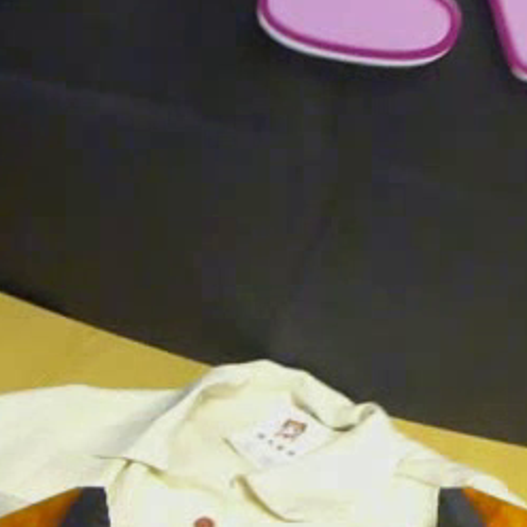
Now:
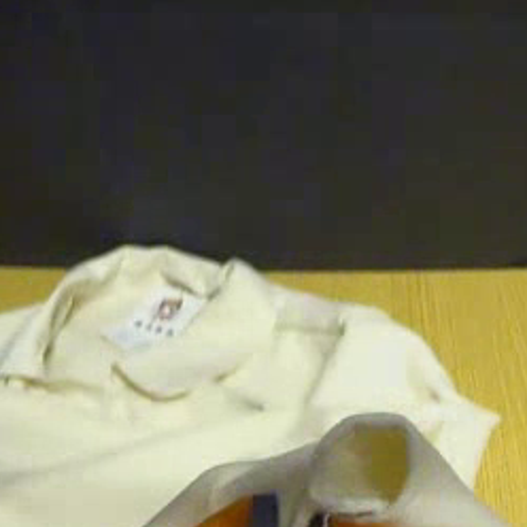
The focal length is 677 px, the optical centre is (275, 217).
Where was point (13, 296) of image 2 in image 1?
[138, 374]
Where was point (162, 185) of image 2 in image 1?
[322, 315]
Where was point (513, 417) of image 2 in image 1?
out of view
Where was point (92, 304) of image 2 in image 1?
[216, 405]
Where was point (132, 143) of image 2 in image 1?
[320, 271]
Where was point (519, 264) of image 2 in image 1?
out of view
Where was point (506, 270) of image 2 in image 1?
out of view
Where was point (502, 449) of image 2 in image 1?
out of view
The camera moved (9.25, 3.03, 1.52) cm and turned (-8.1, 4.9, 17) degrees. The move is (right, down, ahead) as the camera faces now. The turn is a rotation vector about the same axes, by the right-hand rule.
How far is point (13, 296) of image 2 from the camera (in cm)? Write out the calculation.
Same point in image 1: (138, 374)
Lens distortion: too large to triangulate
Estimated depth: about 53.4 cm
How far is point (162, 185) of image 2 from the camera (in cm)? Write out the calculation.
Same point in image 1: (322, 315)
Lens distortion: too large to triangulate
Estimated depth: about 48.8 cm
